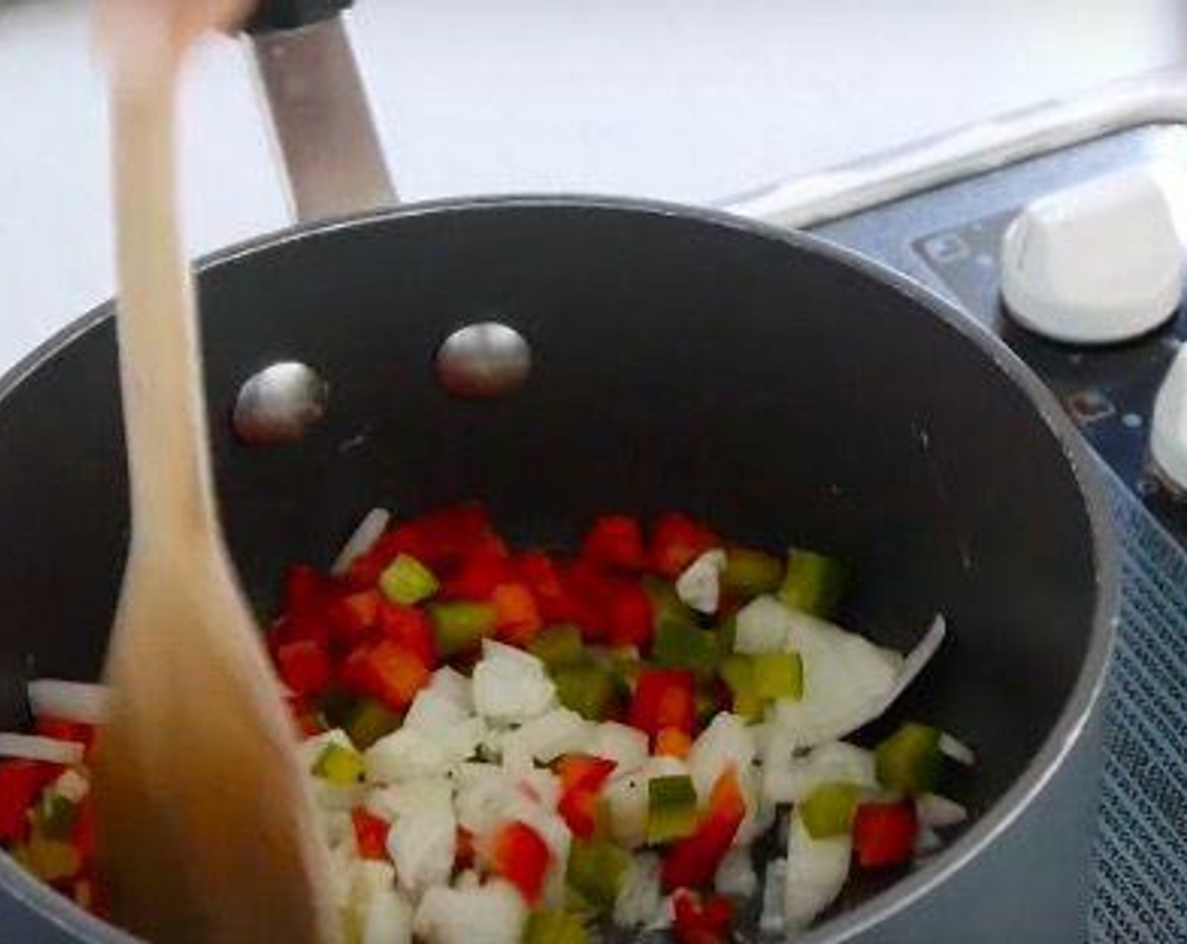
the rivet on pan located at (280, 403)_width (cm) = 2
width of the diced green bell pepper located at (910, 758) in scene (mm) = 11
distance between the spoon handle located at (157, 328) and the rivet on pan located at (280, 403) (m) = 0.11
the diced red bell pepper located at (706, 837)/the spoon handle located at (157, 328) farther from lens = diced red bell pepper
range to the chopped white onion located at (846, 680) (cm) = 64
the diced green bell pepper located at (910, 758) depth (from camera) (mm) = 614
